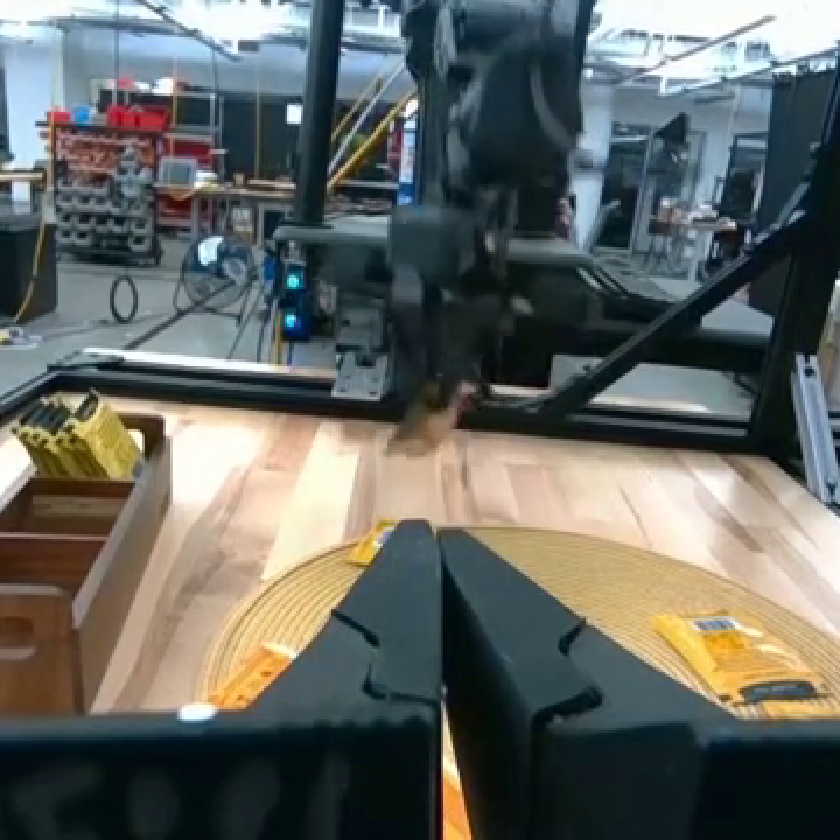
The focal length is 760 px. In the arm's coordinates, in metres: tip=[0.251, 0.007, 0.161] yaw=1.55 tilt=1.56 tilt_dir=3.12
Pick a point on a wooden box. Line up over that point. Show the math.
Wooden box: pixel (3, 631)
Where the gripper would land: below the image
Error right in the image ~ -0.157 m
Error up in the image ~ 0.173 m
Image right, in the arm's axes = (cos(yaw), sin(yaw)) = (cos(1.55), sin(1.55)) = (0.021, 1.000)
Image up, in the arm's axes = (-sin(yaw), cos(yaw)) = (-1.000, 0.021)
Move = error right * image right + error up * image up = -0.157 * (0.021, 1.000) + 0.173 * (-1.000, 0.021) = (-0.176, -0.153) m
Target = tip + move = (0.251, 0.007) + (-0.176, -0.153) = (0.075, -0.146) m
Length of the move = sqrt((-0.176)**2 + (-0.153)**2) = 0.233 m
Lined up before the move (within 0.02 m)? 0.233 >= 0.02, so no
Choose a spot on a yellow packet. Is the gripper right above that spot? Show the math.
Yellow packet: pixel (750, 668)
Where the gripper would land: below the image
Error right in the image ~ 0.157 m
Error up in the image ~ 0.161 m
Image right, in the arm's axes = (cos(yaw), sin(yaw)) = (cos(1.55), sin(1.55)) = (0.021, 1.000)
Image up, in the arm's axes = (-sin(yaw), cos(yaw)) = (-1.000, 0.021)
Move = error right * image right + error up * image up = 0.157 * (0.021, 1.000) + 0.161 * (-1.000, 0.021) = (-0.158, 0.160) m
Target = tip + move = (0.251, 0.007) + (-0.158, 0.160) = (0.093, 0.167) m
Length of the move = sqrt((-0.158)**2 + 0.160**2) = 0.225 m
Lined up (within 0.02 m)? 0.225 >= 0.02, so no
